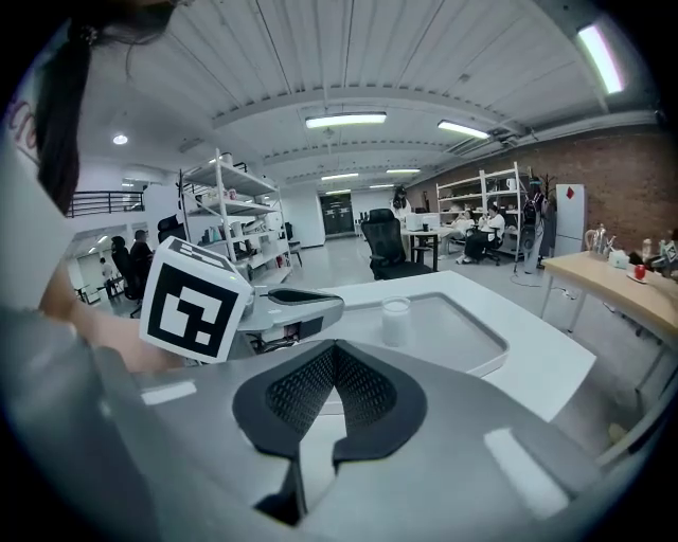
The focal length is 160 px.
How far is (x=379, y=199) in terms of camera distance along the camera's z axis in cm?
457.4

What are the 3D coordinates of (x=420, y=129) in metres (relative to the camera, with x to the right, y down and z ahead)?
(1.630, -2.802, 2.433)

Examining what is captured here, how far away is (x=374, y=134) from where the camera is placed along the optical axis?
8.951ft

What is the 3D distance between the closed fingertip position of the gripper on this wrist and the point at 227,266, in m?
0.098

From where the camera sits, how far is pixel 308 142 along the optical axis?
110.41 inches

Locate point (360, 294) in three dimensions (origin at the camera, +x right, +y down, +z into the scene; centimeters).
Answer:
(6.9, 8.7, 51.0)

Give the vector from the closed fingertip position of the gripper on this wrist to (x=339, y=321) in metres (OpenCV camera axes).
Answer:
(0.007, 0.072, 0.257)

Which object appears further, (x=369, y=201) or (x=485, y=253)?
(x=369, y=201)

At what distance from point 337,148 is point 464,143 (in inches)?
117.25

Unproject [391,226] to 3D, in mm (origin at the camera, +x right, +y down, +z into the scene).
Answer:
(596, -482, 1759)

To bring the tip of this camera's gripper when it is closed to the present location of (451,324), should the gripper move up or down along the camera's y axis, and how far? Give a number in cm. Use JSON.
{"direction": "down", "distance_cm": 6.4}

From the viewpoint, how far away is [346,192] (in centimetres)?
464.4

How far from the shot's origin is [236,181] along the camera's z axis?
1762mm

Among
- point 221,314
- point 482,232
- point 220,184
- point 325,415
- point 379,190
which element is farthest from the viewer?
point 379,190

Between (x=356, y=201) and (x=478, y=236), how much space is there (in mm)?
3401

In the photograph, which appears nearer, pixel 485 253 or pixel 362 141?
pixel 485 253

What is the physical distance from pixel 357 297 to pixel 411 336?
0.765 ft

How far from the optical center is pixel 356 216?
15.645 feet

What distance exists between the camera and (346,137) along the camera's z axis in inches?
109.15

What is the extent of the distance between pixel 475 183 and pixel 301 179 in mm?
4943

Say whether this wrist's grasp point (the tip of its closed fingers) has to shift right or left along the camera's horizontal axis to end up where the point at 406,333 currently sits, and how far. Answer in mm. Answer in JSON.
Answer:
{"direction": "right", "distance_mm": 135}

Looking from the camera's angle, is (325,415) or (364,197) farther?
(364,197)

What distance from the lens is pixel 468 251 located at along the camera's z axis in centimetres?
250.5

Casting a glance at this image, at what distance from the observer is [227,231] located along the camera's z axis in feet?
4.304

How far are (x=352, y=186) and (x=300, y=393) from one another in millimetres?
5323

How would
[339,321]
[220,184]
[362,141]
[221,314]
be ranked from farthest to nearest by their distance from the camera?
[362,141]
[220,184]
[339,321]
[221,314]

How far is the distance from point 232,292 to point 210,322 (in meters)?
0.025
